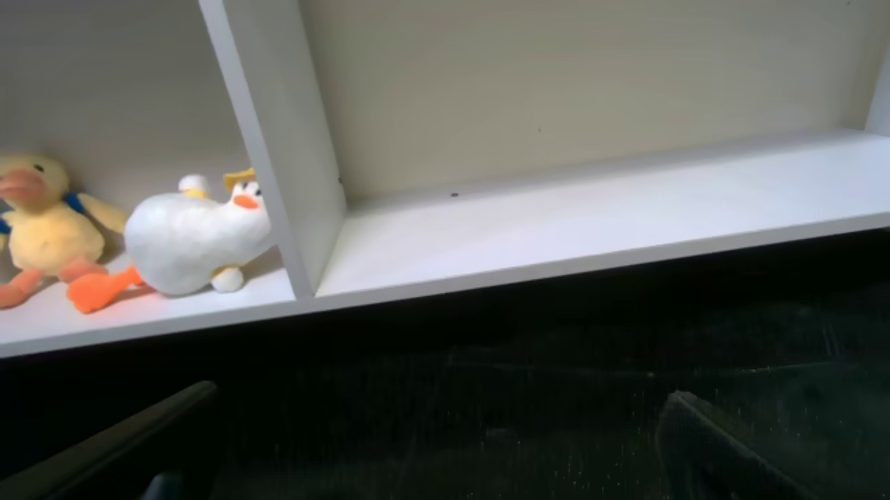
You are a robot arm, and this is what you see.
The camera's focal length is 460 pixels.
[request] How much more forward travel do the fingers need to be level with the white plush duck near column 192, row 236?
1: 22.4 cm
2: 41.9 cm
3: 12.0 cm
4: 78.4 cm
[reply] 1
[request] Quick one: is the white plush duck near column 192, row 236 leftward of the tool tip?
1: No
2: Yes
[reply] 2
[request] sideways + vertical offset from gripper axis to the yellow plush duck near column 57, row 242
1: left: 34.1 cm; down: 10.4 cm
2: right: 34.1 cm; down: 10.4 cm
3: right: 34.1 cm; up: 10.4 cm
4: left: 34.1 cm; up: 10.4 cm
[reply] 1
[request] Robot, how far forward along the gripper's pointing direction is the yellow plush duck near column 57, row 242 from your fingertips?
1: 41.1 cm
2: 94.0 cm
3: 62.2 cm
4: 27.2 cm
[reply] 4
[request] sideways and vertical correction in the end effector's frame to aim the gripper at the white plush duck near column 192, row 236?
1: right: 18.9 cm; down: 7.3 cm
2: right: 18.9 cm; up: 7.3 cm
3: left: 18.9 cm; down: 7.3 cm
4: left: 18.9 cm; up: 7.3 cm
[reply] 3
